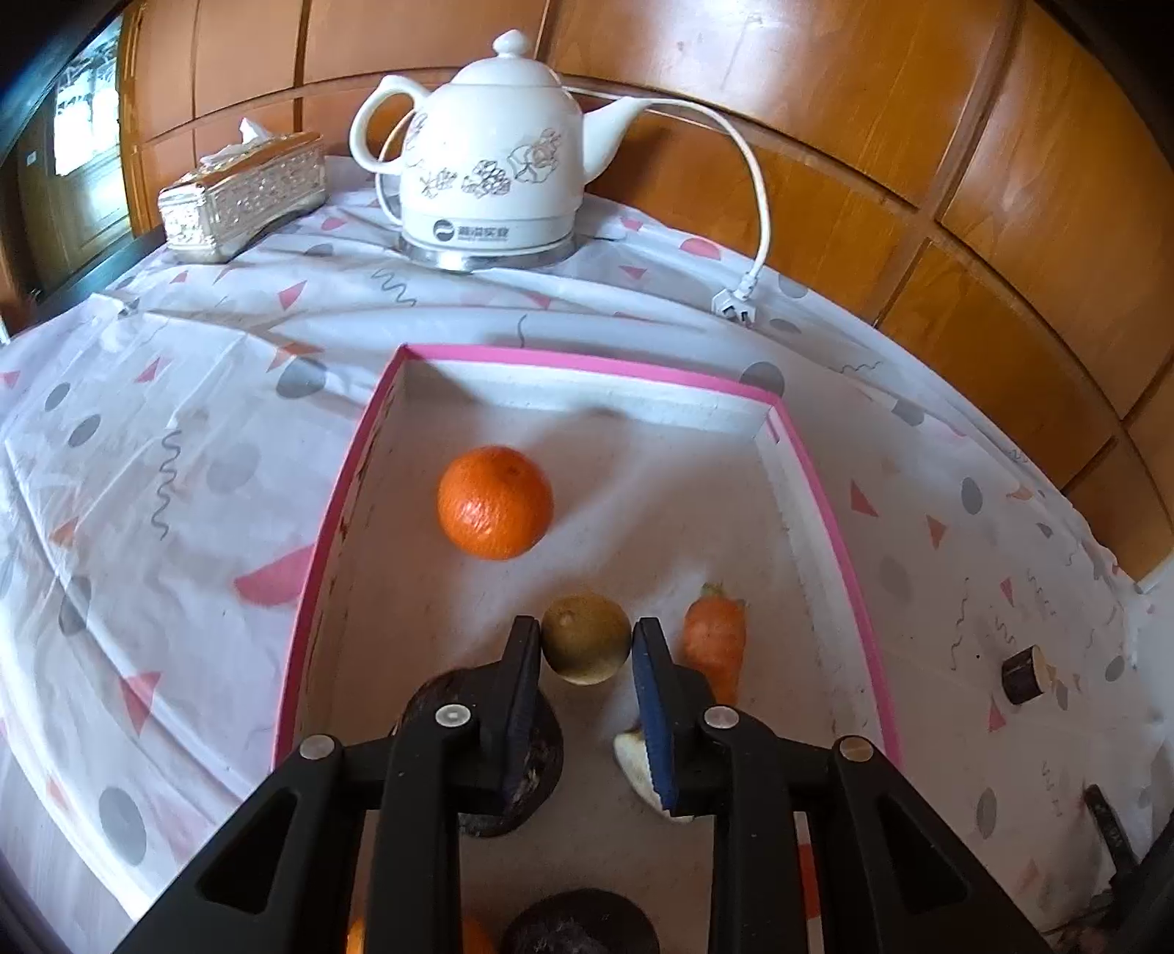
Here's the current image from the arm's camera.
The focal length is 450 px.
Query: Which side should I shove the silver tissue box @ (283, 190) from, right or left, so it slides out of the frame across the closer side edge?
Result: Right
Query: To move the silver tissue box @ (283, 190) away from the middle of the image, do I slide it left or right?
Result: Left
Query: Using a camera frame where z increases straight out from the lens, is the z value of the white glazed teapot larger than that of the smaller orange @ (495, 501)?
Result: Yes
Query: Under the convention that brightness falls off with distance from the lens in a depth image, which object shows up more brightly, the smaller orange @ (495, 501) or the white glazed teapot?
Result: The smaller orange
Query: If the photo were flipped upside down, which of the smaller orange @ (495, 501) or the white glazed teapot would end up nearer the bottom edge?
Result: The white glazed teapot
